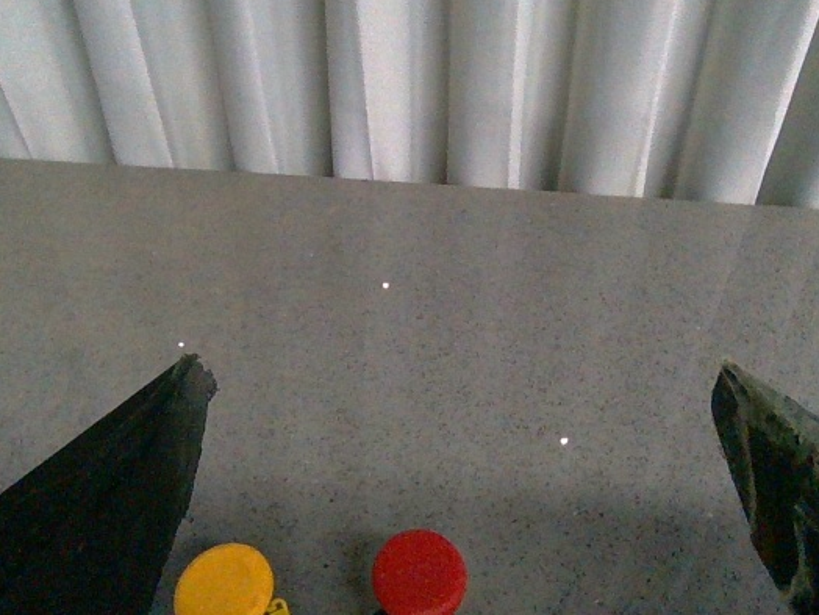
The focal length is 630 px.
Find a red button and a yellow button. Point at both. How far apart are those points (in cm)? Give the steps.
Red button: pixel (418, 573), depth ≈ 24.5 cm
Yellow button: pixel (224, 586), depth ≈ 23.9 cm
Difference across the image ≈ 7.5 cm
Depth difference = 24.5 − 23.9 = 0.6 cm
Distance = √(difference across the image² + depth difference²) = √(7.5² + 0.6²) = 7.5 cm
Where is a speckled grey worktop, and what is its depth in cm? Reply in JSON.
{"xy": [524, 288], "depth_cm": 54.2}
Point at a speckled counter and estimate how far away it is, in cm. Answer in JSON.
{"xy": [399, 335], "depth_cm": 48.4}
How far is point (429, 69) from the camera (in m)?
0.67
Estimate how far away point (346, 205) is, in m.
0.68
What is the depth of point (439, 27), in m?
0.64
